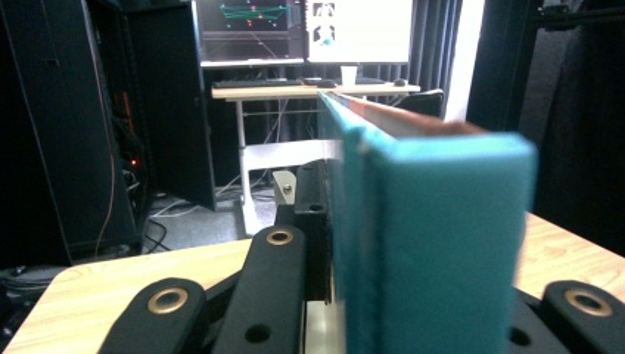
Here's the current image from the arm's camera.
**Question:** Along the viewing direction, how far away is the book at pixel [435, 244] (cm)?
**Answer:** 3.9 cm.

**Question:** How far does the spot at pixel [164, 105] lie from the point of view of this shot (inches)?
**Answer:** 66.3 in.

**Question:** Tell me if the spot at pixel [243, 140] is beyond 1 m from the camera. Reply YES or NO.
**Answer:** YES.

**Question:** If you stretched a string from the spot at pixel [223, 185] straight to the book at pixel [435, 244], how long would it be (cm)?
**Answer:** 206.9 cm.

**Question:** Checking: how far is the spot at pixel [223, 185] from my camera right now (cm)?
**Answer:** 202.5 cm.

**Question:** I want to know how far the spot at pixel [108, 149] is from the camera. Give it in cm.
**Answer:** 123.0 cm.

